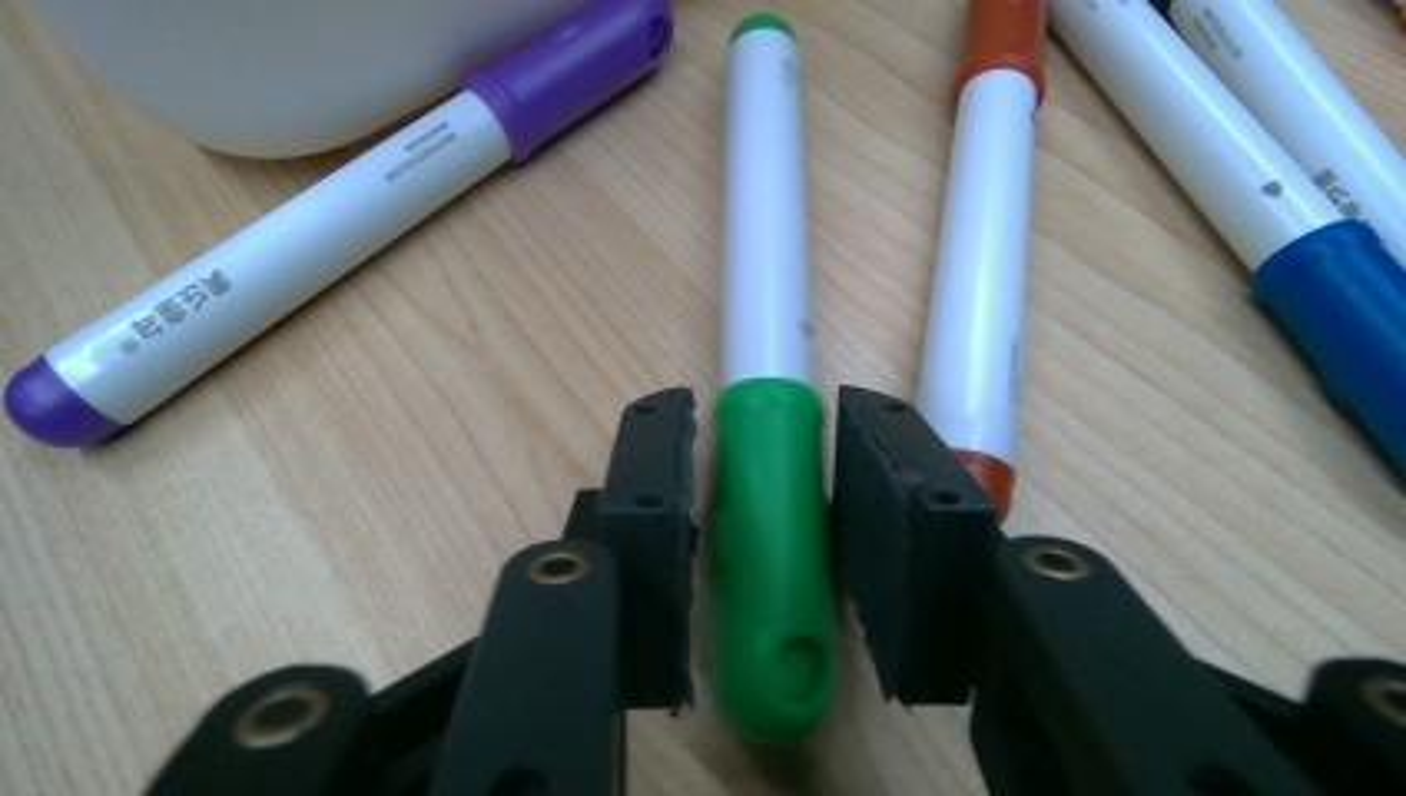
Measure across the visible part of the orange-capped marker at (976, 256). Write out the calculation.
Physical size ≈ 1.4 cm
Endpoints: (938, 254), (1024, 260)
Apparent size = √((1024 − 938)² + (260 − 254)²) = 86 px
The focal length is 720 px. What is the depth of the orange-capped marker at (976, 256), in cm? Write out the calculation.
Distance from the camera = focal length × physical size / apparent size = 720 × 1.4 / 86 = 11.7 cm
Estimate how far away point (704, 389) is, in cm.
12.2
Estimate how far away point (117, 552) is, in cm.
11.0
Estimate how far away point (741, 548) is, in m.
0.081
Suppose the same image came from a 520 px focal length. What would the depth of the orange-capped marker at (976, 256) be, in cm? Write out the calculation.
Distance from the camera = focal length × physical size / apparent size = 520 × 1.4 / 86 = 8.5 cm
